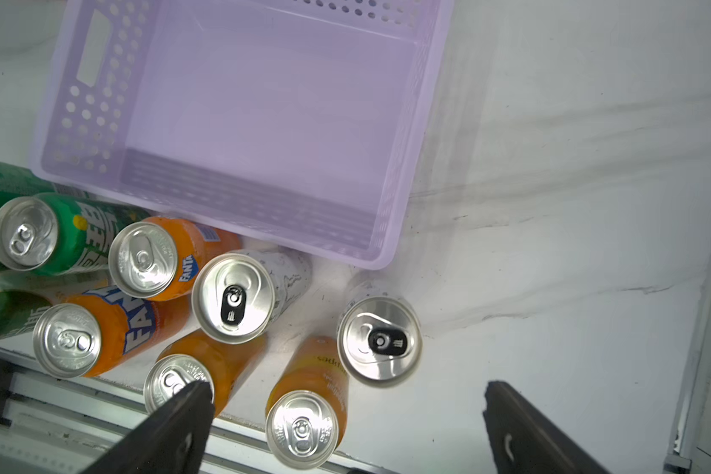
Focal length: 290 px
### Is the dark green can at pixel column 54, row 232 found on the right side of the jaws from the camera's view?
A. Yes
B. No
B

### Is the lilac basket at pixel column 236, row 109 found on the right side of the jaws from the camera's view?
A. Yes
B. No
B

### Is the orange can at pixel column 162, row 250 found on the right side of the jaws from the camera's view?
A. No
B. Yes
A

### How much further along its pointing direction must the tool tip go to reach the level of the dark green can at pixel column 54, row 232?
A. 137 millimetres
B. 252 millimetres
A

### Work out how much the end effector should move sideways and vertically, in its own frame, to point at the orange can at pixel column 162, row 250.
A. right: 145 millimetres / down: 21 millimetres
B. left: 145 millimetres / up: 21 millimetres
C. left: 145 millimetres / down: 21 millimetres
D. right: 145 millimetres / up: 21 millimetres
C

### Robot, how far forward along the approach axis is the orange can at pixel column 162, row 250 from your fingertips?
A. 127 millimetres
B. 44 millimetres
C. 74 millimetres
A

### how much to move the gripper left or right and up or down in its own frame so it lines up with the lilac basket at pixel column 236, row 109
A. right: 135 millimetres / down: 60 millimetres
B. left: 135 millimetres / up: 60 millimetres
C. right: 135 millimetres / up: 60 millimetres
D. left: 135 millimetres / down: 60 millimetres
B

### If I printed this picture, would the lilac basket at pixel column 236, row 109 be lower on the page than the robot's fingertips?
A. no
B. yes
A

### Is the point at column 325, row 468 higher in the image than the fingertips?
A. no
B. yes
A

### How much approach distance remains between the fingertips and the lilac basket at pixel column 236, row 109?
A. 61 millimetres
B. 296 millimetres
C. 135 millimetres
B

